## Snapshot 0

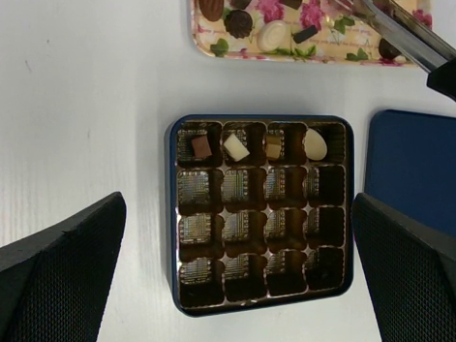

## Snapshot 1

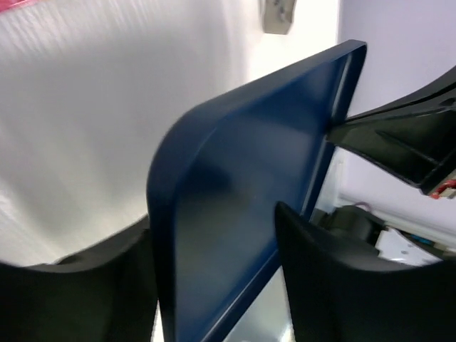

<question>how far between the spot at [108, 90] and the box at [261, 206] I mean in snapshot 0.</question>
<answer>18.7 cm</answer>
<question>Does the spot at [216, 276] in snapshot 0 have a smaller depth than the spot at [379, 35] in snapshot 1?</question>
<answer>yep</answer>
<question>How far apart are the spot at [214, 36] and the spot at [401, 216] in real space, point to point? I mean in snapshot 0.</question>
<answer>31.8 cm</answer>
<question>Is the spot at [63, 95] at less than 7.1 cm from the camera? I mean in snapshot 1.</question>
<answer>nope</answer>
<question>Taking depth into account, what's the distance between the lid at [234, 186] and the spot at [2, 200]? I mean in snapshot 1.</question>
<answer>12.6 cm</answer>
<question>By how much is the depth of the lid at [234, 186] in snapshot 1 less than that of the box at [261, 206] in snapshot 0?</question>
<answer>24.7 cm</answer>
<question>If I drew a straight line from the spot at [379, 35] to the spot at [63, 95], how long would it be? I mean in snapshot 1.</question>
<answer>56.5 cm</answer>
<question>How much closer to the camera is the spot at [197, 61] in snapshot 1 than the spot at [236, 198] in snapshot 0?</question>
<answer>16.2 cm</answer>
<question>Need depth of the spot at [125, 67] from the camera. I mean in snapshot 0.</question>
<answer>36.8 cm</answer>
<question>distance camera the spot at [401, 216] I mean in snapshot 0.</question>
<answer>11.5 cm</answer>
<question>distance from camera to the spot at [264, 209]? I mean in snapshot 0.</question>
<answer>38.4 cm</answer>
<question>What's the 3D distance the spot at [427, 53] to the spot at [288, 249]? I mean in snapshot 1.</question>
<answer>56.2 cm</answer>
